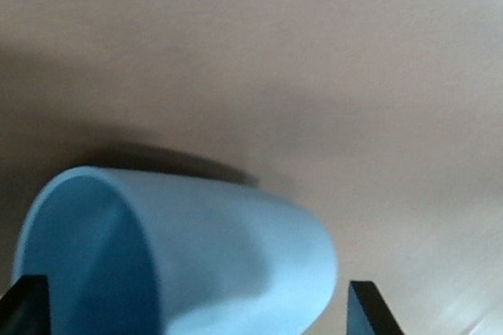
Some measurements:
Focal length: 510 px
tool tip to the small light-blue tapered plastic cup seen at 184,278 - 3.9 centimeters
